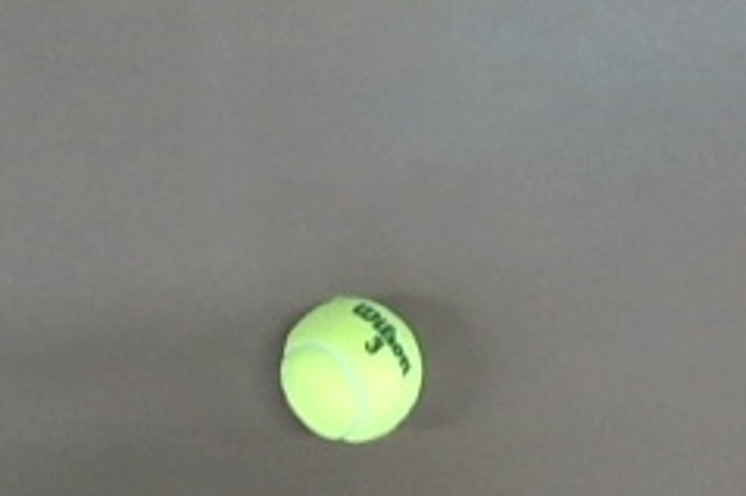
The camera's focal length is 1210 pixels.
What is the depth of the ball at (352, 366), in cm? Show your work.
Actual span ≈ 6.7 cm
Endpoints: (352, 297), (352, 441)
Span in pixels = 441 − 297 = 144 px
Depth = focal length × actual span ÷ span in pixels = 1210 × 6.7 ÷ 144 = 56.3 cm
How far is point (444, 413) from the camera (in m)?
0.62
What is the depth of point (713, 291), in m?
0.62
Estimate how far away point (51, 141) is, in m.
0.62
